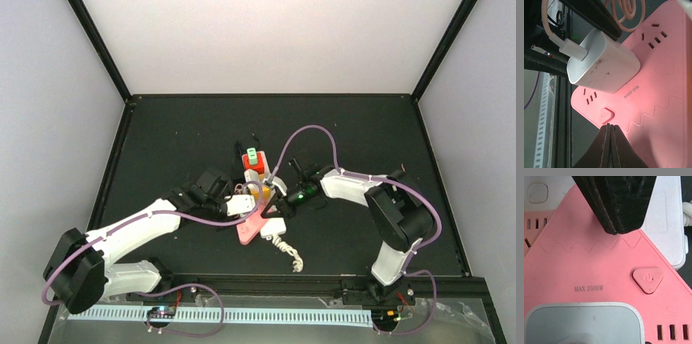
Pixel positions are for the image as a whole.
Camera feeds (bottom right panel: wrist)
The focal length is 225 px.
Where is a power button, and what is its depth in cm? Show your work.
Position in the image: (649, 280)
Edge pixels: (634, 281), (661, 281)
Apparent size = 661 - 634 = 27 px
True size ≈ 1.4 cm
Depth = focal length × true size / apparent size = 225 × 1.4 / 27 = 11.7 cm
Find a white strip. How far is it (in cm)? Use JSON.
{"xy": [666, 205], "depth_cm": 15.2}
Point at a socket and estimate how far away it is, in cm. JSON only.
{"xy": [588, 270], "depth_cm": 12.3}
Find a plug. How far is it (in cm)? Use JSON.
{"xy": [599, 327], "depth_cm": 7.9}
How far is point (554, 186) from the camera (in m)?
0.165
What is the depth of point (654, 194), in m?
0.154
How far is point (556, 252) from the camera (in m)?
0.127
